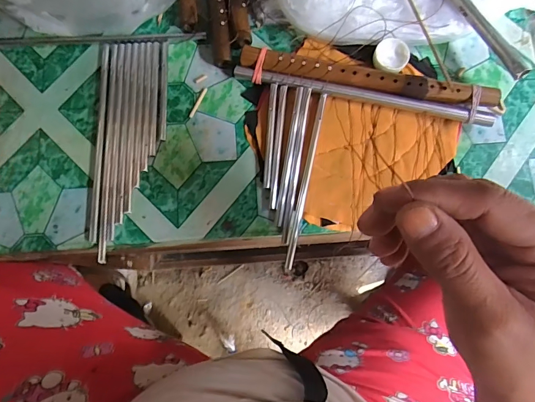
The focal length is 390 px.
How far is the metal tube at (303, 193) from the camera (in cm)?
33.7
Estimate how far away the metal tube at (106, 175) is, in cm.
34.6
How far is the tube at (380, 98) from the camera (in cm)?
34.7
